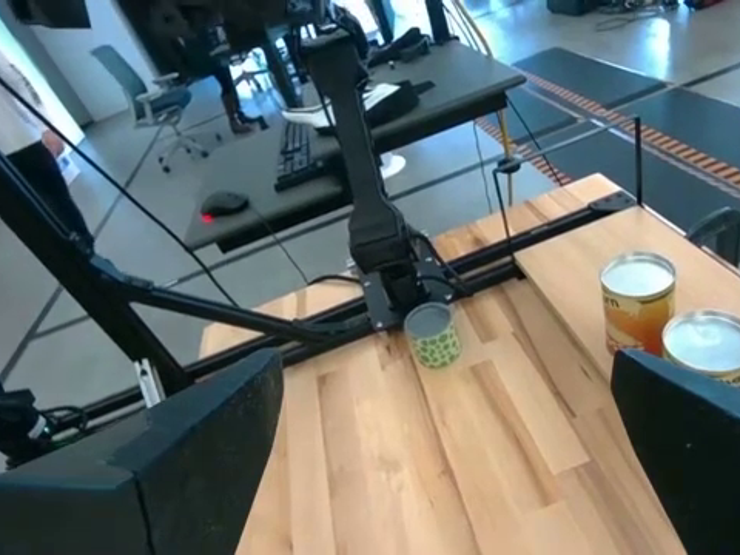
### Should the jaws be shifted right to match up with the carried can at x=708, y=338? Format: JSON
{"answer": true}

### What's the approach distance from the fingertips to the carried can at x=708, y=338 in inches? Format: JSON
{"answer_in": 10.5}

